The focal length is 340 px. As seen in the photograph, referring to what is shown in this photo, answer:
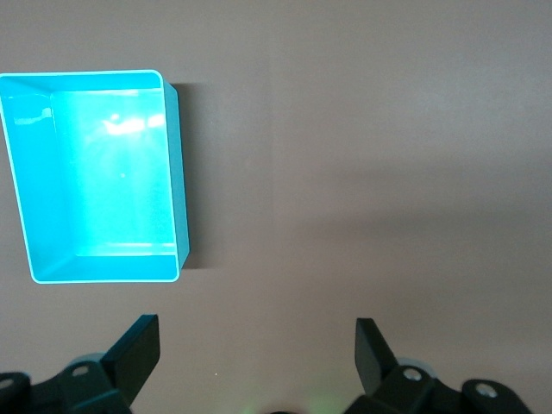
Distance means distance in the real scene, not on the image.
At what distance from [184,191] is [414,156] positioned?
16.30 inches

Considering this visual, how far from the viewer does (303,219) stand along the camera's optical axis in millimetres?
614

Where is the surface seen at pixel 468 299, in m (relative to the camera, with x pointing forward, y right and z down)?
(0.647, 0.371, 0.174)

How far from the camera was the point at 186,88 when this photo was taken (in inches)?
22.29

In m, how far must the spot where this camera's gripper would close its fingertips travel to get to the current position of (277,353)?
0.555

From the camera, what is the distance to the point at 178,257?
0.533 metres

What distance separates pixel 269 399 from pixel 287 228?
0.373 metres

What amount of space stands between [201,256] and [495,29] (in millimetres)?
639

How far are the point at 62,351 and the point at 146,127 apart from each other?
1.598 ft

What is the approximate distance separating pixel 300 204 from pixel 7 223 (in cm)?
54.6

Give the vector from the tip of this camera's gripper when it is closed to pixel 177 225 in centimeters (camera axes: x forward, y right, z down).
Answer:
(37.9, -15.5, -3.8)

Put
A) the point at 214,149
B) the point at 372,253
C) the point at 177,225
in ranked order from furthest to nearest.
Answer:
1. the point at 372,253
2. the point at 214,149
3. the point at 177,225

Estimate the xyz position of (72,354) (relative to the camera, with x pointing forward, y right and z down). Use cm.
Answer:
(67.3, -41.8, 29.1)

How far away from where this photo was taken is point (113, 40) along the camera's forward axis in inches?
21.68

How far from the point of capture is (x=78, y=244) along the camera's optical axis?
0.624m

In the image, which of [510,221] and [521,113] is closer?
[521,113]

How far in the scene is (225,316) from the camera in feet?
2.150

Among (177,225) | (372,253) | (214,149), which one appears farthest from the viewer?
(372,253)

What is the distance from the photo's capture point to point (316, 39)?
1.804 feet

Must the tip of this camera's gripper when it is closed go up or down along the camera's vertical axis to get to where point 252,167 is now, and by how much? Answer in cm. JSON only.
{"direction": "up", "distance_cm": 13.8}

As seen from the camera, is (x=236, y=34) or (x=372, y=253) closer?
(x=236, y=34)

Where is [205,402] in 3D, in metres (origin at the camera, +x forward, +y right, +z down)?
(0.696, -0.153, 0.402)

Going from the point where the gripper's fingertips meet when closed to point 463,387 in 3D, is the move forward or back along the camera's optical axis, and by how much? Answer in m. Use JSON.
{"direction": "back", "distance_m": 0.061}

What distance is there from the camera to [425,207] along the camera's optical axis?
60.9 cm

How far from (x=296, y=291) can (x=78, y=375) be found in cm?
55.8

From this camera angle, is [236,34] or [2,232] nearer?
[236,34]

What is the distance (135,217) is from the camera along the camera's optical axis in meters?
0.613
